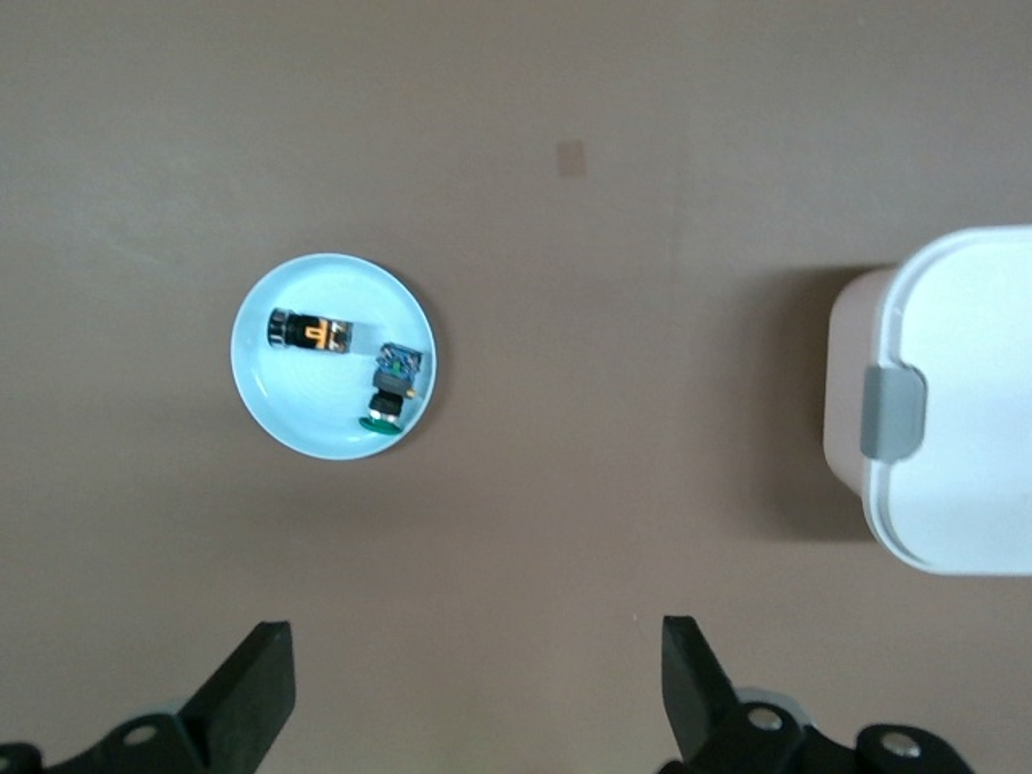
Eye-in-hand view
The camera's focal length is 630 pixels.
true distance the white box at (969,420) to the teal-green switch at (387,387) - 43 cm
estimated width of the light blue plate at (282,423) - 19 cm
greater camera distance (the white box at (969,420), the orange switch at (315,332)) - the orange switch
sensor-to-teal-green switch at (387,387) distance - 54 cm
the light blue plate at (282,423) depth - 58 cm
